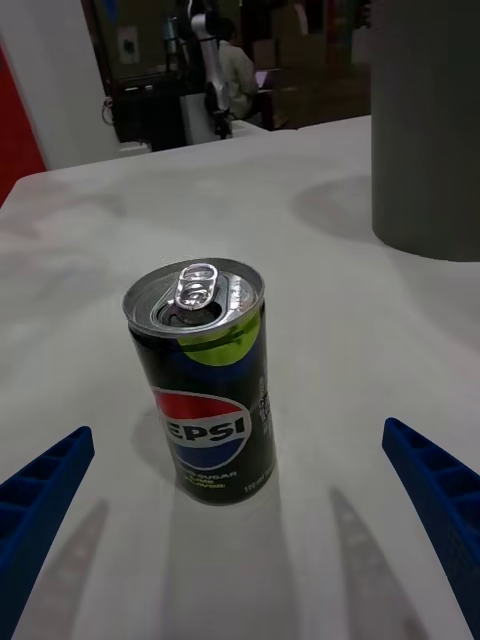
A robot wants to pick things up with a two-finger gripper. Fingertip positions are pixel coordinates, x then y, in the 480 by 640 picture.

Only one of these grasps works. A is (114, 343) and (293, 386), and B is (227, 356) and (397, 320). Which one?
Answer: A

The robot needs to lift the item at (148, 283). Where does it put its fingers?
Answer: [[111, 369], [291, 337]]

